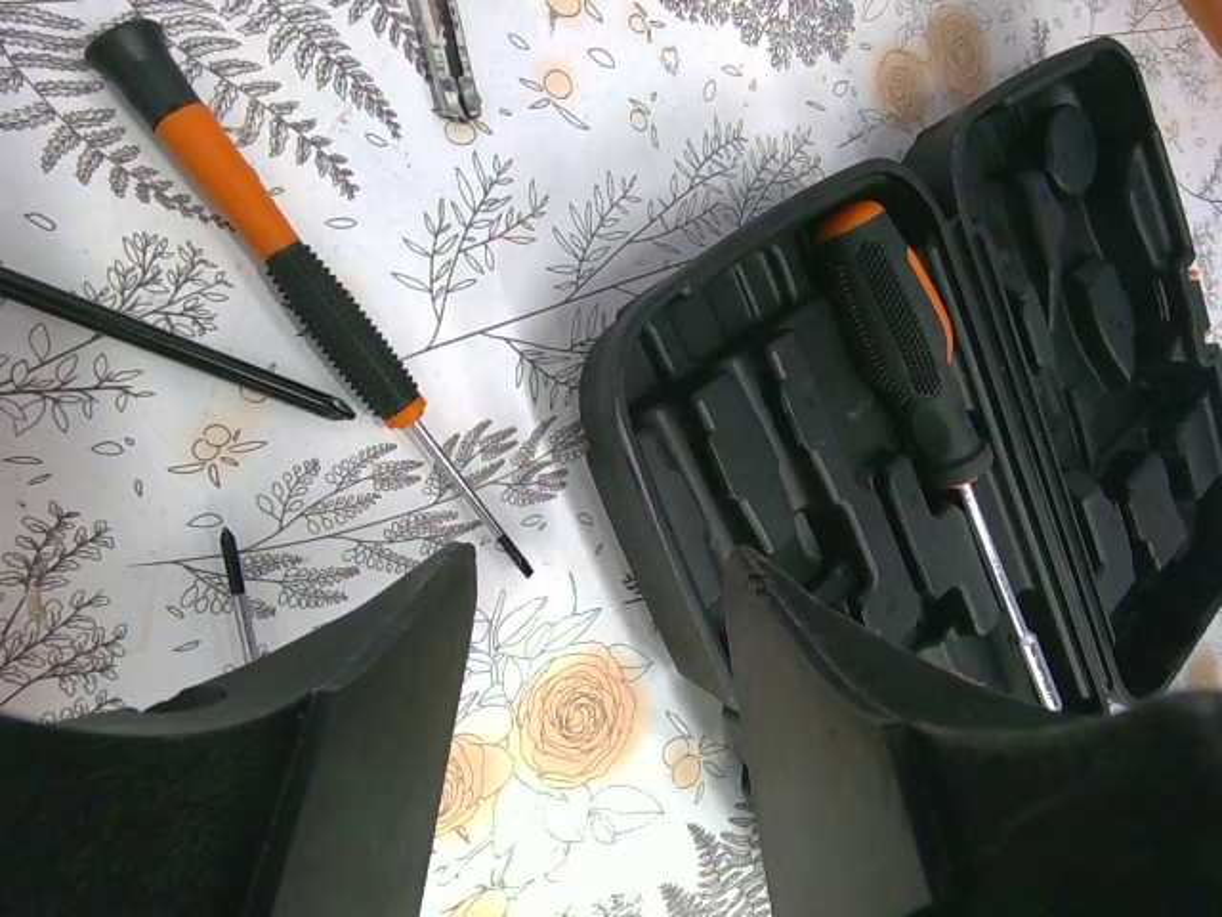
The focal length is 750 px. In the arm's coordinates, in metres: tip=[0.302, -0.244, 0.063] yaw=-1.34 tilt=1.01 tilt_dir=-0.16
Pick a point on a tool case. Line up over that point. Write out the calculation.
Tool case: pixel (732, 419)
Spot straight below the gripper: (505, 545)
Gap right in the image ≈ 0.056 m
Gap up in the image ≈ 0.033 m
Image right, in the arm's axes = (cos(yaw), sin(yaw)) = (cos(-1.34), sin(-1.34)) = (0.229, -0.973)
Image up, in the arm's axes = (-sin(yaw), cos(yaw)) = (0.973, 0.229)
Move = gap right · image right + gap up · image up = 0.056 · (0.229, -0.973) + 0.033 · (0.973, 0.229) = (0.045, -0.047) m
Target = tip + move = (0.302, -0.244) + (0.045, -0.047) = (0.347, -0.291) m
Length of the move = √(0.045² + (-0.047)²) = 0.065 m
Lined up to begin with (within 0.02 m)? 0.065 ≥ 0.02, so no
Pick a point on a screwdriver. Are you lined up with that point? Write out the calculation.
Screwdriver: pixel (892, 319)
Spot straight below the gripper: (505, 545)
Gap right in the image ≈ 0.114 m
Gap up in the image ≈ 0.067 m
Image right, in the arm's axes = (cos(yaw), sin(yaw)) = (cos(-1.34), sin(-1.34)) = (0.229, -0.973)
Image up, in the arm's axes = (-sin(yaw), cos(yaw)) = (0.973, 0.229)
Move = gap right · image right + gap up · image up = 0.114 · (0.229, -0.973) + 0.067 · (0.973, 0.229) = (0.091, -0.096) m
Target = tip + move = (0.302, -0.244) + (0.091, -0.096) = (0.393, -0.340) m
Length of the move = √(0.091² + (-0.096)²) = 0.132 m
Lined up (within 0.02 m)? 0.132 ≥ 0.02, so no
